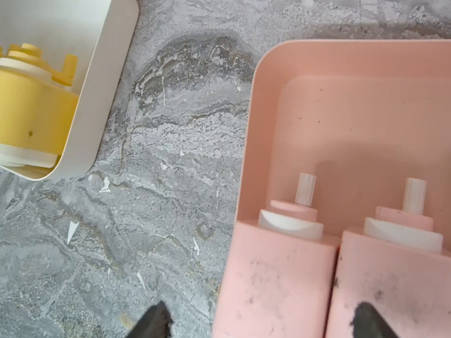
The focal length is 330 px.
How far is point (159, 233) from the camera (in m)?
0.270
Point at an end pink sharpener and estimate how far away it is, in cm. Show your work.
Location: (279, 266)
Opposite edges: (225, 270), (330, 286)
Apparent size = √((330 - 225)² + (286 - 270)²) = 106 px
True size ≈ 5.2 cm
Distance = focal length × true size / apparent size = 330 × 5.2 / 106 = 16.2 cm
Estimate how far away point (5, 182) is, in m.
0.334
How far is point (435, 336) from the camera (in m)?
0.134
